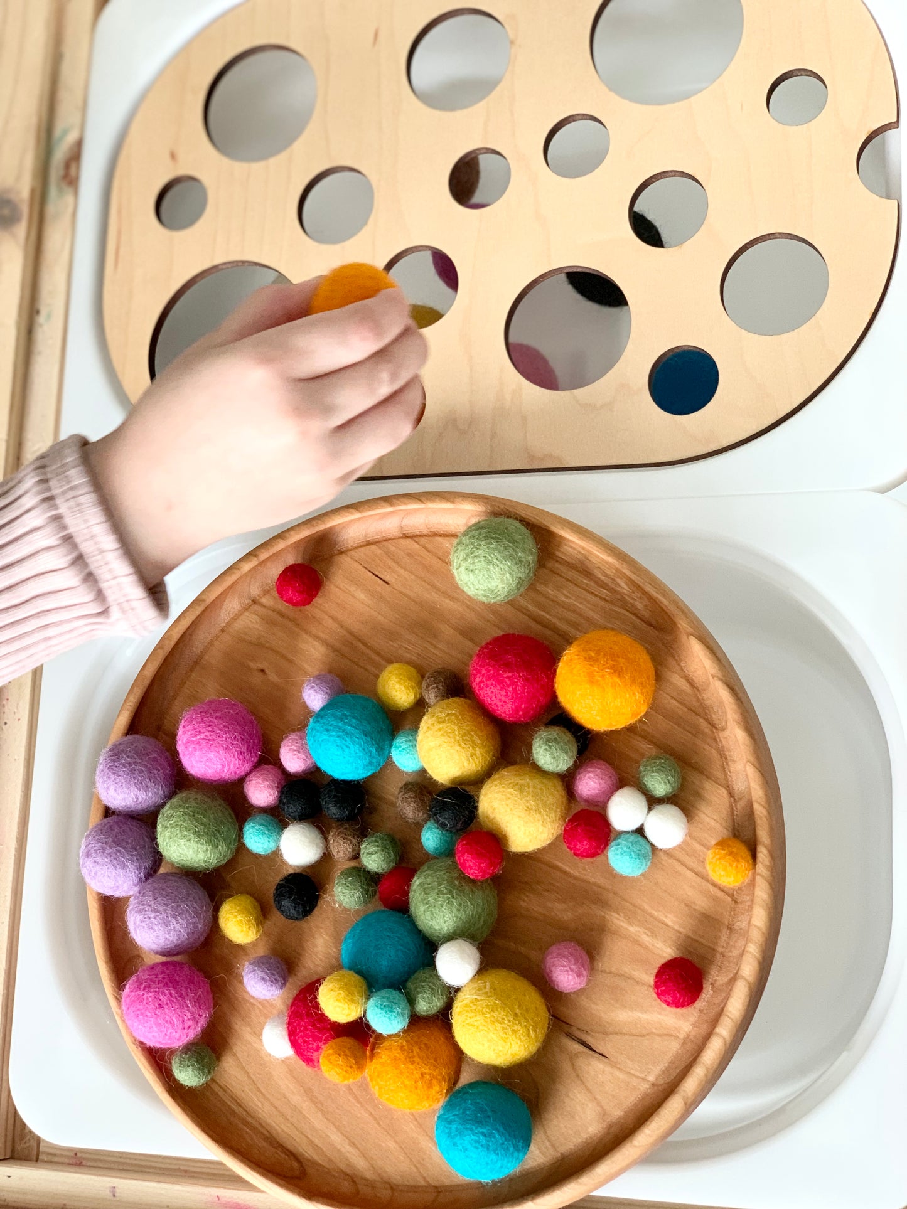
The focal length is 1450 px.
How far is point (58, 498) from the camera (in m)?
0.596
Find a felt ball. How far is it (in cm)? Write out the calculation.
Position in the image: (483, 1130)
Edge pixels: (480, 1180), (486, 1082)
Size in pixels = √((486 − 480)² + (1180 − 1082)²) = 98 px
Physical size ≈ 3.9 cm
Distance from the camera = focal length × physical size ÷ size in pixels = 1450 × 3.9 ÷ 98 = 57.7 cm
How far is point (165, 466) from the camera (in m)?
0.580
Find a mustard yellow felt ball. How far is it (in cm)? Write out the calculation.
Position in the image: (605, 679)
Edge pixels: (604, 630), (607, 729)
Size in pixels = √((607 − 604)² + (729 − 630)²) = 99 px
Physical size ≈ 4.1 cm
Distance from the camera = focal length × physical size ÷ size in pixels = 1450 × 4.1 ÷ 99 = 60.1 cm
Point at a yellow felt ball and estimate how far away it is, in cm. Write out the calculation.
Position in the image: (499, 1018)
Edge pixels: (467, 983), (531, 1056)
Size in pixels = √((531 − 467)² + (1056 − 983)²) = 97 px
Physical size ≈ 3.9 cm
Distance from the camera = focal length × physical size ÷ size in pixels = 1450 × 3.9 ÷ 97 = 58.3 cm
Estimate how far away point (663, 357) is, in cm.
69.4
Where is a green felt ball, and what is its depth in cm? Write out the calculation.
Position in the image: (451, 903)
Edge pixels: (412, 879), (491, 927)
Size in pixels = √((491 − 412)² + (927 − 879)²) = 92 px
Physical size ≈ 3.9 cm
Distance from the camera = focal length × physical size ÷ size in pixels = 1450 × 3.9 ÷ 92 = 61.5 cm
